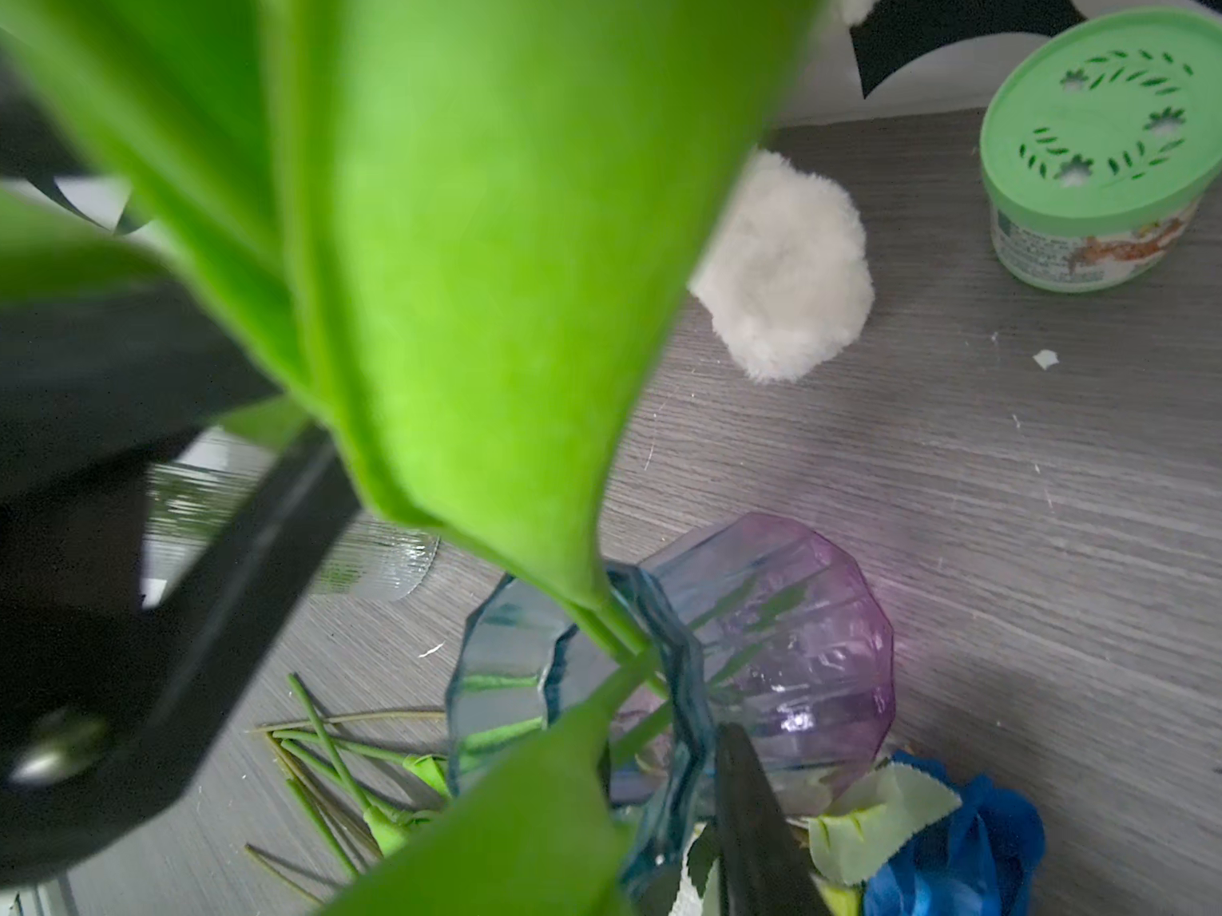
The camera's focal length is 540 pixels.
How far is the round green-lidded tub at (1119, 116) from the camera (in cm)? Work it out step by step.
Real size ≈ 6.8 cm
Edge pixels: (1006, 80), (1197, 200)
Size in pixels = √((1197 - 1006)² + (200 - 80)²) = 226 px
Distance = focal length × real size / size in pixels = 540 × 6.8 / 226 = 16.2 cm
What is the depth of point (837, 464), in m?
0.234
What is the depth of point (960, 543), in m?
0.203
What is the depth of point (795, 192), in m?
0.184
